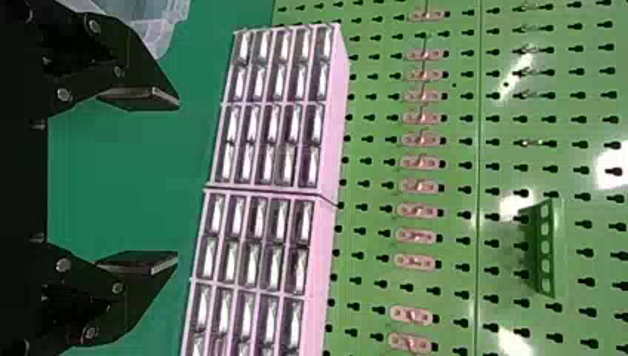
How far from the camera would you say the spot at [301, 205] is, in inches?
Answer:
roughly 21.5 in
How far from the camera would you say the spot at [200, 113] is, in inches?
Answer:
roughly 22.6 in
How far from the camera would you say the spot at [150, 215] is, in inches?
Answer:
roughly 18.6 in
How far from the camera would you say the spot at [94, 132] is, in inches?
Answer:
roughly 15.0 in
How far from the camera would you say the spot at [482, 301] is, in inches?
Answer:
roughly 23.1 in
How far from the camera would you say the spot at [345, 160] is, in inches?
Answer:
roughly 28.2 in
